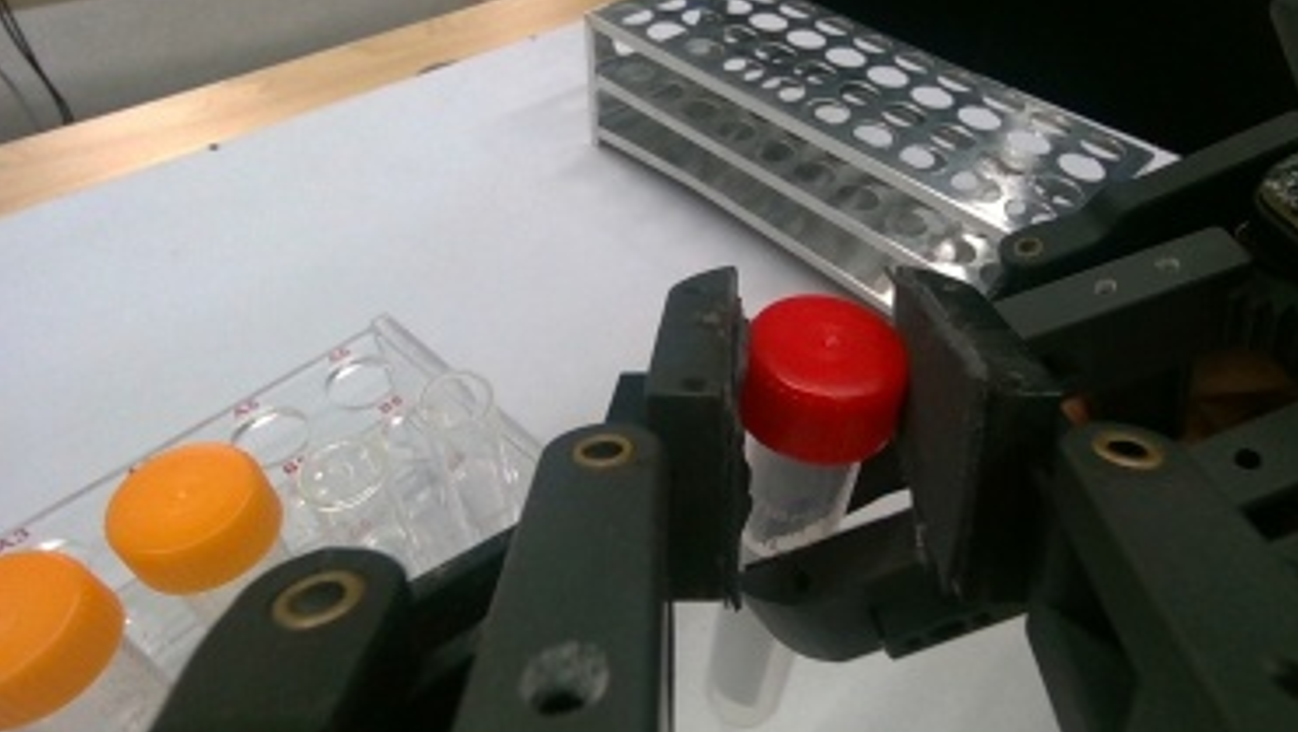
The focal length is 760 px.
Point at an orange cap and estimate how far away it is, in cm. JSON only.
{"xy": [194, 516], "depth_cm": 11.2}
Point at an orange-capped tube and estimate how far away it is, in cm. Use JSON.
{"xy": [82, 688], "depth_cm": 10.4}
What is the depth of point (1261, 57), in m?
0.82
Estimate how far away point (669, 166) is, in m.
0.38
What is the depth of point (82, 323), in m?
0.29
